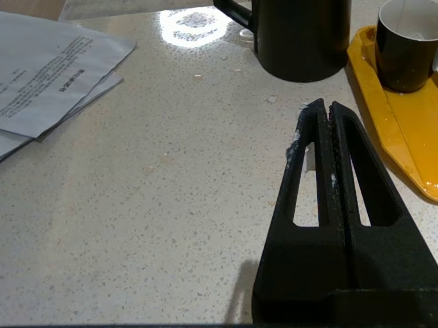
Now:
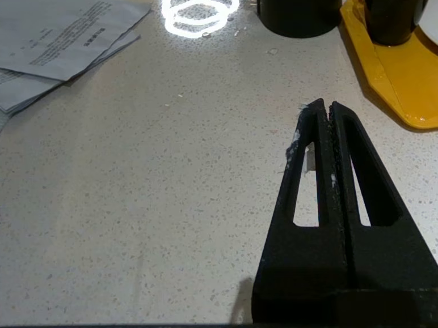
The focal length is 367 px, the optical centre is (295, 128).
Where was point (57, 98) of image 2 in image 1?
[24, 158]
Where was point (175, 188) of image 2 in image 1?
[155, 279]
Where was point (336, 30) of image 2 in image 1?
[342, 73]
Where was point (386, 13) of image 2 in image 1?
[400, 59]
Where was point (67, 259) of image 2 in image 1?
out of view
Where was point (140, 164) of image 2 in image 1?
[116, 246]
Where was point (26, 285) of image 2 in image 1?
out of view
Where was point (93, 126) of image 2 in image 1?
[65, 194]
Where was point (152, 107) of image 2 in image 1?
[133, 171]
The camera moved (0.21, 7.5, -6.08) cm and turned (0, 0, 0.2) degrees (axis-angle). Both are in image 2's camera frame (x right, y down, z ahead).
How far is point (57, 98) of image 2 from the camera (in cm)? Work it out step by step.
In image 1: (24, 158)
Lens distortion: too large to triangulate
Estimated depth ≈ 48.3 cm
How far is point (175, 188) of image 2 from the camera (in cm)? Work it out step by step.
In image 1: (155, 279)
Lens distortion: small
Without the rotation = (155, 279) rotated by (0, 0, -0.2) degrees = (156, 279)
Parallax in y = 279 - 188 = 91 px
Pixels from centre = 279 - 128 = 151 px
Depth = (focal length * move down - pixels from centre * move ahead) / parallax = (367 * 7.5 - 151 * (-6.08)) / 91 = (2752.5 - (-918.08)) / 91 = 3670.58 / 91 = 40.3 cm
